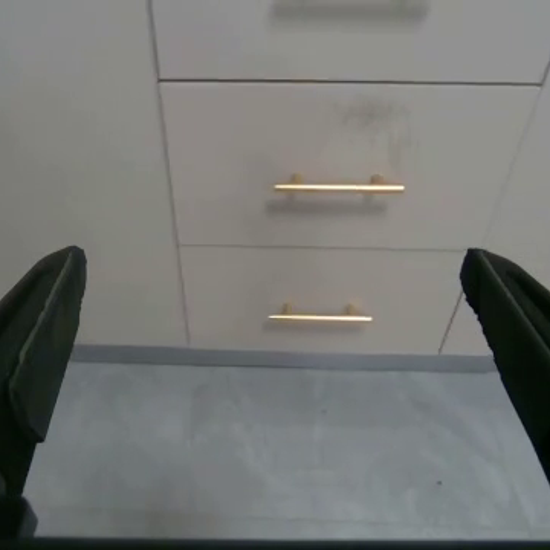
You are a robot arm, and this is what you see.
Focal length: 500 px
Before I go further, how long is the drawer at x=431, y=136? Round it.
0.42 meters

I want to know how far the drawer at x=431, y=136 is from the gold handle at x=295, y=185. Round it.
0.17 meters

